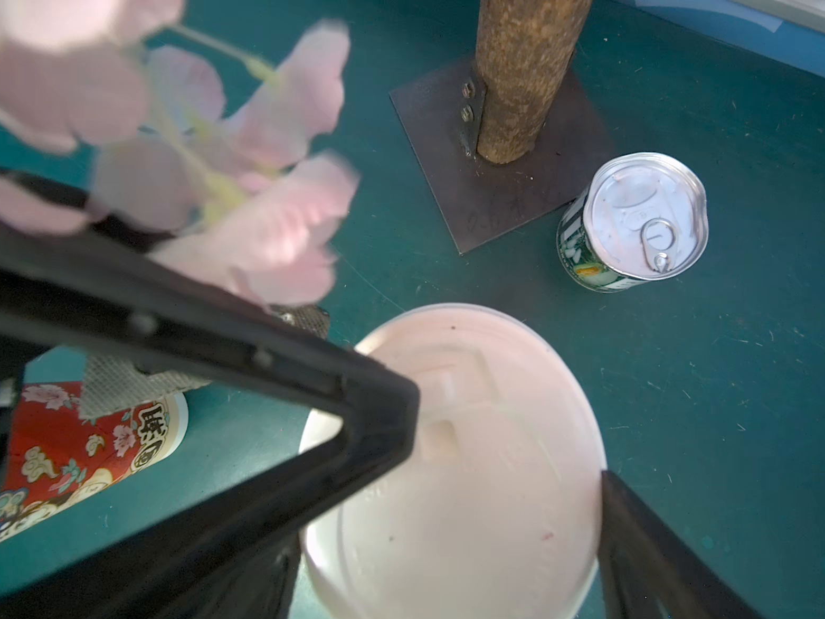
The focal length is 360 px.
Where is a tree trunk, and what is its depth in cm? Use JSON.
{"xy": [525, 77], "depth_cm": 19.2}
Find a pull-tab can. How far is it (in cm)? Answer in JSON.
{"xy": [636, 218], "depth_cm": 21.7}
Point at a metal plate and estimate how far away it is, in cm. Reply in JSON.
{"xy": [515, 181], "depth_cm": 28.4}
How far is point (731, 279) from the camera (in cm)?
26.8
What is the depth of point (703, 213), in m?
0.212
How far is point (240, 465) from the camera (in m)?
0.273
